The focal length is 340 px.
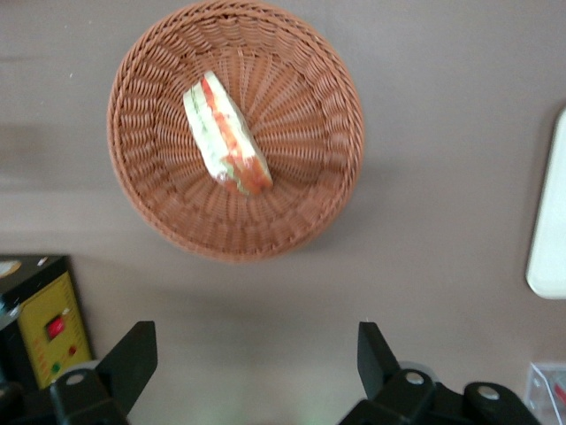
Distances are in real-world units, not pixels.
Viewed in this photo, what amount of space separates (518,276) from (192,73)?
1.681ft

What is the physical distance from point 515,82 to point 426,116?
0.343 ft

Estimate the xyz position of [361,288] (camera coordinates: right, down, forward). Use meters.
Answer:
(0.110, 0.103, 0.499)

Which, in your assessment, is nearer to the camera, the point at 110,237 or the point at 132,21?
the point at 132,21

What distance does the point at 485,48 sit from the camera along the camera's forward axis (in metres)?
0.39

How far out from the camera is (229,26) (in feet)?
1.21

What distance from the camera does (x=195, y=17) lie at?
352mm

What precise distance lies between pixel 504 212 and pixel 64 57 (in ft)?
1.96

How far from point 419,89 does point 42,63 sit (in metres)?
0.47

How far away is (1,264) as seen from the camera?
0.48 metres

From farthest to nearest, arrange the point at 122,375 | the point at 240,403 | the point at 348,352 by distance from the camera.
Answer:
the point at 240,403, the point at 348,352, the point at 122,375

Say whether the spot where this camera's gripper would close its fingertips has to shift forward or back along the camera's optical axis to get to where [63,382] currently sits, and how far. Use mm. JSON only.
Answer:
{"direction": "back", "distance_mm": 62}

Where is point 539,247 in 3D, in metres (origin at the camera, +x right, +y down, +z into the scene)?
(0.344, 0.041, 0.461)

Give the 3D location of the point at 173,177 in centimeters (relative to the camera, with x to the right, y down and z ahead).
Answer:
(-14.7, -5.2, 45.0)

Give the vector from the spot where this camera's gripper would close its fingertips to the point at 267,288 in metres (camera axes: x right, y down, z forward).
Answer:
(-0.014, 0.053, 0.346)

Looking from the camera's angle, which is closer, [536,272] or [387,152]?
[387,152]

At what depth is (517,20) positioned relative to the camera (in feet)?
1.25

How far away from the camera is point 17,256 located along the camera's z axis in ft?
1.67

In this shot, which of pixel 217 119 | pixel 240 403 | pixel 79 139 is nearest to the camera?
pixel 217 119

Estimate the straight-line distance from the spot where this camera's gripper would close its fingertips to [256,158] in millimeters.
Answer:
208

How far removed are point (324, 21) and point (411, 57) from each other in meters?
0.11

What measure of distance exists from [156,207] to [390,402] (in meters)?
0.39

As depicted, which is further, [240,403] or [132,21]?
[240,403]

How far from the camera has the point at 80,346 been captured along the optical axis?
1.722ft

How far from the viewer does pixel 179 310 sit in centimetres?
53.1

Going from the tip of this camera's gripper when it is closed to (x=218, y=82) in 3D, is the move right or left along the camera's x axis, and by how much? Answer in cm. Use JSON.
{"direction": "left", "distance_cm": 6.2}

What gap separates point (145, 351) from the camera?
0.452 feet
